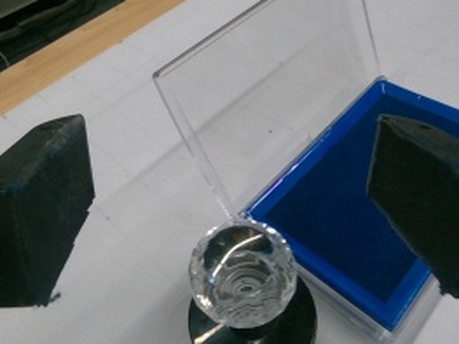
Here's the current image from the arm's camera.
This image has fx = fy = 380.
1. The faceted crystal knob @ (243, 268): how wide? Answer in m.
0.033m
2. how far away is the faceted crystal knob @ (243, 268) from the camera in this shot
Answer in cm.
11.7cm
